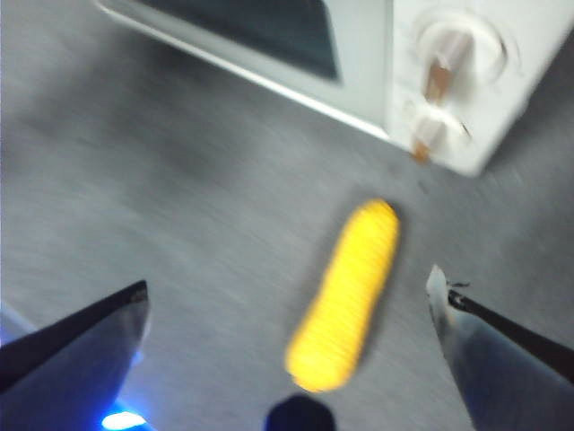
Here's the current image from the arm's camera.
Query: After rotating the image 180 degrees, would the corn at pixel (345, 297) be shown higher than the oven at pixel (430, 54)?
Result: yes
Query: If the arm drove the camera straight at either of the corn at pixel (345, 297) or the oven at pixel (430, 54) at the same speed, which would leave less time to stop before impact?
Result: the oven
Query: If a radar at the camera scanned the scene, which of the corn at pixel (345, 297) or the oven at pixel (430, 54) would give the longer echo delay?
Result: the corn
